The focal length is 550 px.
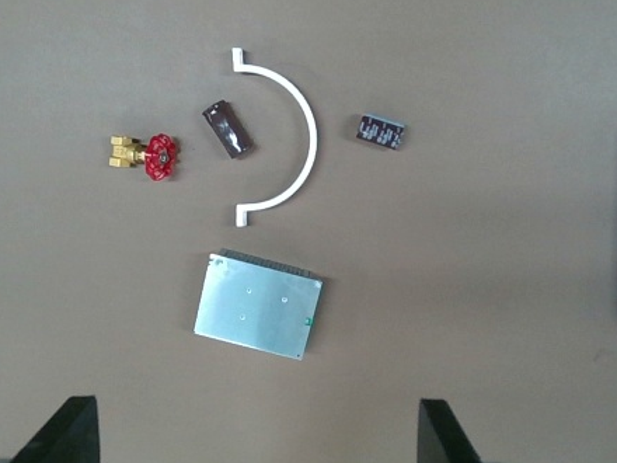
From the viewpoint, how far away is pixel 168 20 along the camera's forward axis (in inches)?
23.72

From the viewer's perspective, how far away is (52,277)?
662mm

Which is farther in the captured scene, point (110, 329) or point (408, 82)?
point (110, 329)

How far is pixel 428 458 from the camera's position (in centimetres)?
14.2

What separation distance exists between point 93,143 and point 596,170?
0.581 meters

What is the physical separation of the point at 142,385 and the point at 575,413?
1.768 feet

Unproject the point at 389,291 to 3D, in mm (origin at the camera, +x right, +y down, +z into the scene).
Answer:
(96, 71, 653)

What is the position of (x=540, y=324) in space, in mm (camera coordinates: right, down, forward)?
(276, 111, 656)

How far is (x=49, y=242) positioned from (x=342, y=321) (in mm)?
371

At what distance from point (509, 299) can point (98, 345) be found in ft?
1.662

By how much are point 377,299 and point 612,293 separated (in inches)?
10.79

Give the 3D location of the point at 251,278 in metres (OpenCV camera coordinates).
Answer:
(-0.065, 0.053, 0.615)

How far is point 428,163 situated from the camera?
2.048ft

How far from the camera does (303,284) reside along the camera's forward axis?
2.018 ft

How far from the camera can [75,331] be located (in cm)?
67.4

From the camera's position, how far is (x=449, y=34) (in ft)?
1.960

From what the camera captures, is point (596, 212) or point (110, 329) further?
point (110, 329)

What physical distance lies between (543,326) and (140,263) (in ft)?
1.606

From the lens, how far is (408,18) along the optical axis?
596 millimetres

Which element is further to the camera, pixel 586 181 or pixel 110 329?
pixel 110 329

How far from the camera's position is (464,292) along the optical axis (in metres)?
0.651
